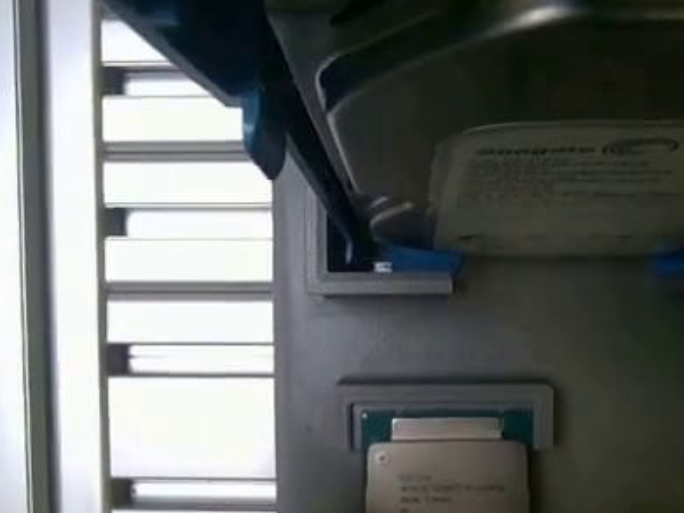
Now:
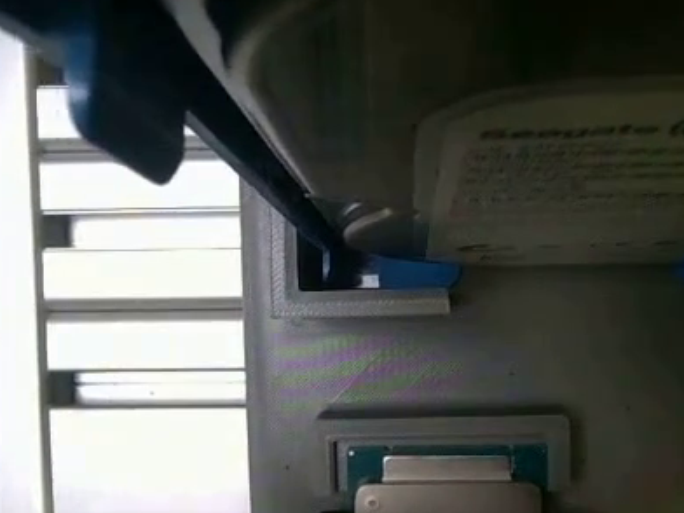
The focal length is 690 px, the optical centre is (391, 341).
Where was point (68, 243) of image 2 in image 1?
[124, 233]
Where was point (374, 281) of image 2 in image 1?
[387, 267]
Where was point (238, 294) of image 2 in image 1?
[268, 278]
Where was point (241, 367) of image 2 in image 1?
[270, 342]
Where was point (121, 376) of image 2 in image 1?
[168, 349]
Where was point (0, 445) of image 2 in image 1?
[63, 409]
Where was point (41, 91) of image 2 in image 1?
[106, 100]
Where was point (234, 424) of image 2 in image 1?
[263, 393]
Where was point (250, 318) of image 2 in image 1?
[279, 298]
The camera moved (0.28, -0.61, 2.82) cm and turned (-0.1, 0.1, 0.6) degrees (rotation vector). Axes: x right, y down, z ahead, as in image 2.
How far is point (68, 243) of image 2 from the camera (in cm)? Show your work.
In image 1: (124, 233)
Lens distortion: small
With the camera's turn undone = (124, 233) rotated by (0.1, -0.1, -0.6) degrees = (121, 235)
Disparity in x = 121 - 68 = 53 px
Pixels from centre = 121 - 391 = -270 px
Depth = (focal length · move right - pixels from centre · move ahead) / disparity = (690 · 0.28 - (-270) · 2.82) / 53 = (193.2 - (-761.4)) / 53 = 954.6 / 53 = 18.0 cm
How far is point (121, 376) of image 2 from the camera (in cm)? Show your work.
In image 1: (168, 349)
Lens distortion: small
With the camera's turn undone = (168, 349) rotated by (0.1, -0.1, -0.6) degrees = (167, 350)
Disparity in x = 167 - 121 = 46 px
Pixels from centre = 167 - 391 = -224 px
Depth = (focal length · move right - pixels from centre · move ahead) / disparity = (690 · 0.28 - (-224) · 2.82) / 46 = (193.2 - (-631.68)) / 46 = 824.88 / 46 = 17.9 cm
